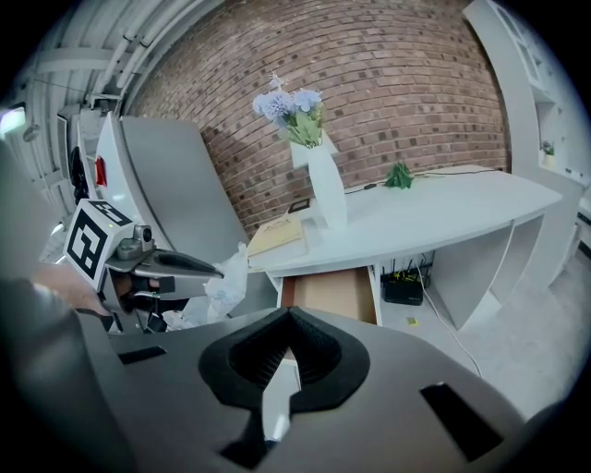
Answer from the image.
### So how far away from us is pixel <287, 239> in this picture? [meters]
I'd say 0.309 m.

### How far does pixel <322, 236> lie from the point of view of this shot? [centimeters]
Pixel <322, 236> sits about 36.4 cm away.

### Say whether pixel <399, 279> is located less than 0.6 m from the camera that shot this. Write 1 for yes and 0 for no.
0

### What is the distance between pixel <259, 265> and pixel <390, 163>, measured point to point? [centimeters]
That's roughly 83.4 cm.

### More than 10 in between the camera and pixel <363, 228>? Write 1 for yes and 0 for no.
1

